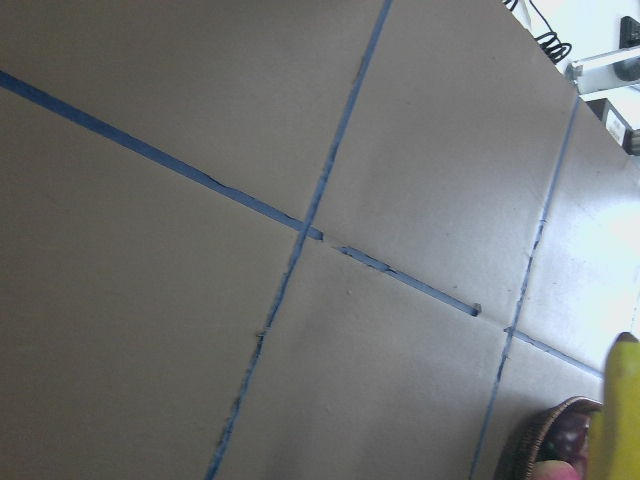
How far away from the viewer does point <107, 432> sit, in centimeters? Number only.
36.4

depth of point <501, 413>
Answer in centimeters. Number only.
67.2

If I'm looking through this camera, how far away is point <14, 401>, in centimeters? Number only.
32.7

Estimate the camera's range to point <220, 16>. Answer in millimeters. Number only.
400

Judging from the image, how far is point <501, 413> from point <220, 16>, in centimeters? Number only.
62.5

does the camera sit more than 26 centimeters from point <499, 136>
Yes

